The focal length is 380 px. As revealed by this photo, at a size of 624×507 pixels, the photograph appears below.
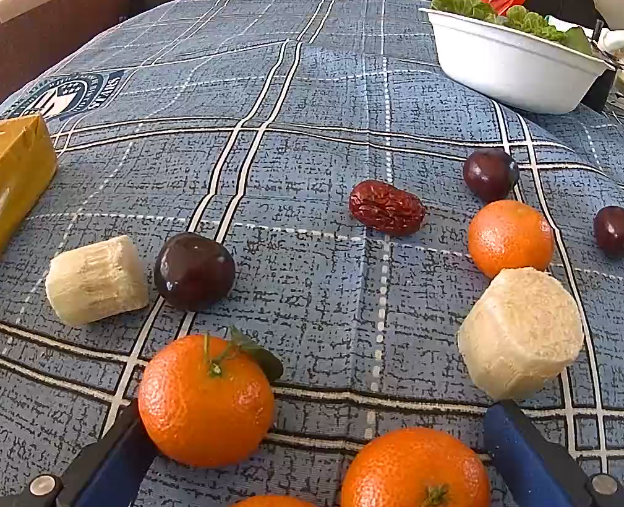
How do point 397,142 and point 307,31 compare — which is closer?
point 397,142

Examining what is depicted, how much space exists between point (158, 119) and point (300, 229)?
0.150 metres

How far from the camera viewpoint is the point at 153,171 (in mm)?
194

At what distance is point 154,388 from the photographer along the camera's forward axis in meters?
0.084

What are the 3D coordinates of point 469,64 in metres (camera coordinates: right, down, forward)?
(0.101, -0.127, 0.214)

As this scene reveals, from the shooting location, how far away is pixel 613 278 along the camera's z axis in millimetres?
139

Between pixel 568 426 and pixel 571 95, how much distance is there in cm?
21.2

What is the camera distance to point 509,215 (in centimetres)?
13.1

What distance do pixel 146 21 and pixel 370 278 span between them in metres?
0.533

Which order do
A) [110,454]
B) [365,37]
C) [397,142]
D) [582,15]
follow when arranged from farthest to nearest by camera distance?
[582,15] → [365,37] → [397,142] → [110,454]

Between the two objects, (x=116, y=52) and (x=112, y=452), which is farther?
(x=116, y=52)

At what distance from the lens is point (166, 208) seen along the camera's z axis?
6.75 inches

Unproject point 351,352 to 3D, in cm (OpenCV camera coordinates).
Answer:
(1.3, 3.2, 12.1)

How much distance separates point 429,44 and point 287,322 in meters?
0.329

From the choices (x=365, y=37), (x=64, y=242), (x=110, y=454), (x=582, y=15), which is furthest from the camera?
(x=582, y=15)

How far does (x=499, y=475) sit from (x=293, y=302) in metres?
0.092

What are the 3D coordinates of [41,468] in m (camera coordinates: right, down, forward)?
(-0.095, 0.071, 0.091)

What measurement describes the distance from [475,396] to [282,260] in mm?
87

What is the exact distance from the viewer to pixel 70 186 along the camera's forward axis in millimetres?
193

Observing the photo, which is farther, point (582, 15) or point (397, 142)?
point (582, 15)

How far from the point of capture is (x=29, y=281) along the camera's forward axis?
14.6cm

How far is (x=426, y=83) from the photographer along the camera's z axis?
0.756 feet

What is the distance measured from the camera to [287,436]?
0.338 ft
